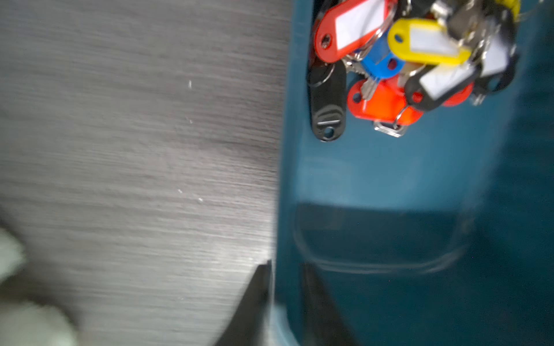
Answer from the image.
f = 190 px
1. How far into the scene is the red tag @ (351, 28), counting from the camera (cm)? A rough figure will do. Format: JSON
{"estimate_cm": 9}
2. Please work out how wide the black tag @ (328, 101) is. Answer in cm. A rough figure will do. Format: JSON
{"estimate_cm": 2}
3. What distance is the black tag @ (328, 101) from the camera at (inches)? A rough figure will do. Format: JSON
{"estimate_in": 4}
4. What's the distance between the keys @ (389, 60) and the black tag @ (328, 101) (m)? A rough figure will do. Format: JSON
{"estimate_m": 0.04}
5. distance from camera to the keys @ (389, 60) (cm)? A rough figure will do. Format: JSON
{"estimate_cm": 10}
